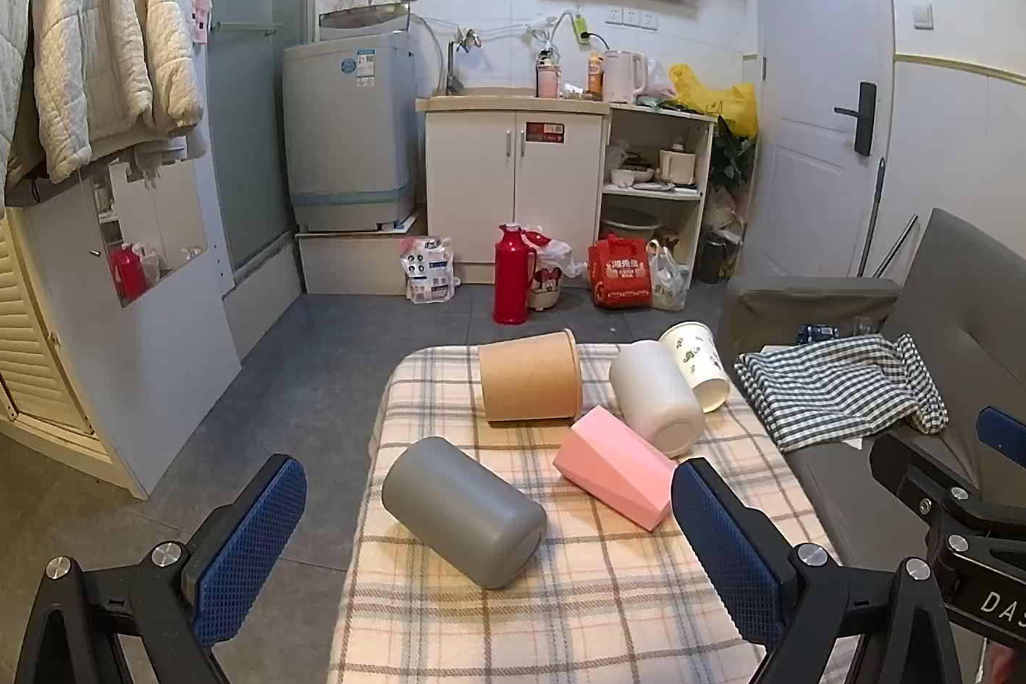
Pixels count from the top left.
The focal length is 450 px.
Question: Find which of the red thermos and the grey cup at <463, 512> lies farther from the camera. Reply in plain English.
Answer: The red thermos, I'd say.

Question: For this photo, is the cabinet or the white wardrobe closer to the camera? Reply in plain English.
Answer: The white wardrobe is in front.

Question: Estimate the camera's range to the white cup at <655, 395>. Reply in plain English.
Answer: That's 375 millimeters.

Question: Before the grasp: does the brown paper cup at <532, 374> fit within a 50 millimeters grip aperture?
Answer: No

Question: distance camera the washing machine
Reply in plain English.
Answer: It's about 1524 millimeters away.

